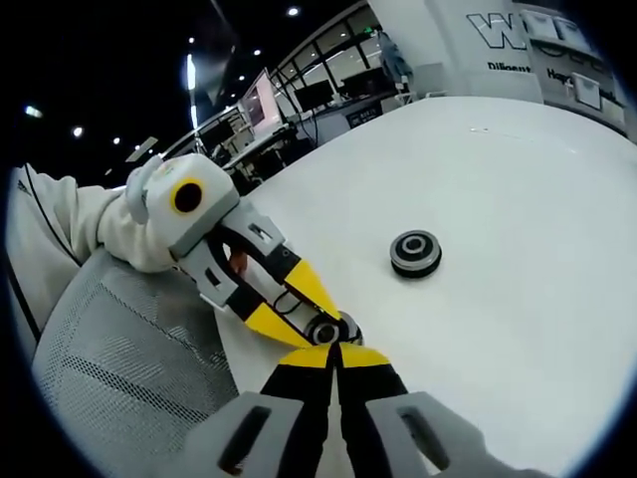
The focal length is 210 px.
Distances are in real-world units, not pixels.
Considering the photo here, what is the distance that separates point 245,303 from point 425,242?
142mm

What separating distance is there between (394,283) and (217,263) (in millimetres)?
143

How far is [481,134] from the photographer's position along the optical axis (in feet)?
0.99

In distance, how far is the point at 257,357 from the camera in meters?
0.16

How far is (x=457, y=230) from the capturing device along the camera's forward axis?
0.568ft

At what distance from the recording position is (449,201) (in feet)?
0.68

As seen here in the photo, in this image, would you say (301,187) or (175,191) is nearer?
(175,191)

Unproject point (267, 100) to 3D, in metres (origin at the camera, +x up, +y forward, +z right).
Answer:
(0.535, 0.622, -0.224)

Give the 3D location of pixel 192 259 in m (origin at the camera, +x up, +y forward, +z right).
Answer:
(-0.012, 0.147, -0.111)

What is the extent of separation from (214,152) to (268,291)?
157.30 inches

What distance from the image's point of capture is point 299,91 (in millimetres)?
2154

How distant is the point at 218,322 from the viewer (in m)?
0.22

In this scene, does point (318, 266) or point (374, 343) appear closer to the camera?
point (374, 343)

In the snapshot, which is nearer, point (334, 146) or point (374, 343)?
point (374, 343)

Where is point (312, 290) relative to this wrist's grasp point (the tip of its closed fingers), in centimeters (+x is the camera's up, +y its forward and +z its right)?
(3.1, 1.5, -1.5)

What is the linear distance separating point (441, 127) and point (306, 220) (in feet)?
1.32

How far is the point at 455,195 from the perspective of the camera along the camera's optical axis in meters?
0.21

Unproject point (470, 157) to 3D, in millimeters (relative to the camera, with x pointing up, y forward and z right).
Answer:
(135, 253, 222)

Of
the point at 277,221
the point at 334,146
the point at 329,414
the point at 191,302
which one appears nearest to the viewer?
the point at 329,414

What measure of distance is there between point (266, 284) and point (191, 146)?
554.6 cm

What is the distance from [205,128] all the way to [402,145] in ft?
17.71

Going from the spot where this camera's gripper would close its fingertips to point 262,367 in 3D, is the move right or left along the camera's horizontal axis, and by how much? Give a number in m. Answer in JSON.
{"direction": "left", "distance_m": 0.060}

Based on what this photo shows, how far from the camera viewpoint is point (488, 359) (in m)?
0.09

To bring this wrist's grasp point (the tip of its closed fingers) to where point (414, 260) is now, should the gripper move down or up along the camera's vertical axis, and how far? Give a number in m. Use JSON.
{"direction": "up", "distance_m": 0.050}

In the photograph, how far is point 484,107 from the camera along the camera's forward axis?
44.8 centimetres

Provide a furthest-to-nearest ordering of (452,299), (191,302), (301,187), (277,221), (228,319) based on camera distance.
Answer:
(301,187)
(277,221)
(191,302)
(228,319)
(452,299)

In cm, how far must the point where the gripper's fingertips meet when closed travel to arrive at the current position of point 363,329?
3.1
